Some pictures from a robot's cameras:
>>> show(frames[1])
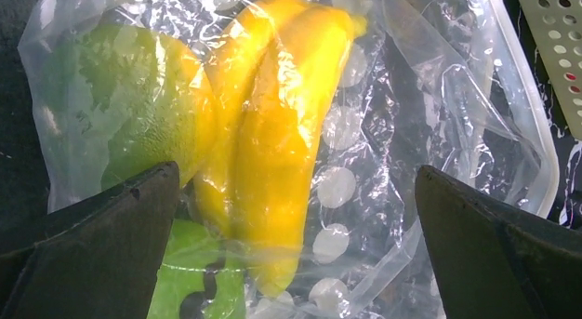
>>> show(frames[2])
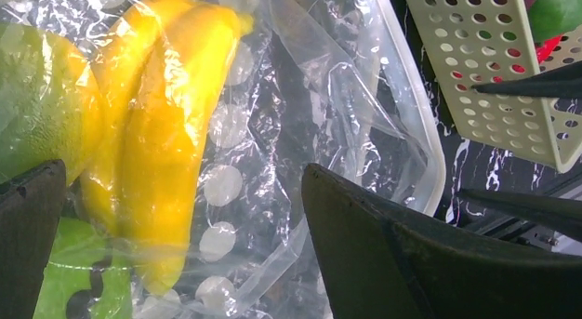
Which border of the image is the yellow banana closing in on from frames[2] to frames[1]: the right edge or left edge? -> right edge
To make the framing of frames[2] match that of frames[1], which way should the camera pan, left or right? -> left
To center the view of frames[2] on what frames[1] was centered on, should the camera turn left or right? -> left
